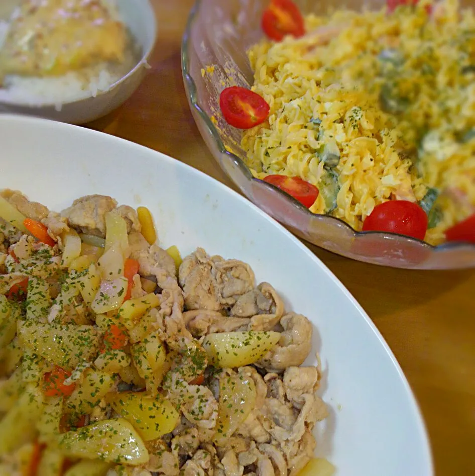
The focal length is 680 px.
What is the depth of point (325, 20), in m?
0.307
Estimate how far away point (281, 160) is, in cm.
34.5
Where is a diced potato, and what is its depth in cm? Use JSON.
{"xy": [105, 443], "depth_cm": 29.0}
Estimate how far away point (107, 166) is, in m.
0.360
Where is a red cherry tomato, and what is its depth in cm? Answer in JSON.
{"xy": [398, 219], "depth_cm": 31.1}
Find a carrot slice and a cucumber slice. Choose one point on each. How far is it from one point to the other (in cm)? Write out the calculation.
Carrot slice: pixel (130, 274), depth ≈ 33.8 cm
Cucumber slice: pixel (329, 189), depth ≈ 33.8 cm
Difference across the image ≈ 10.8 cm
Depth difference = 33.8 - 33.8 = 0.0 cm
Distance = √(difference across the image² + depth difference²) = √(10.8² + 0.0²) = 10.8 cm
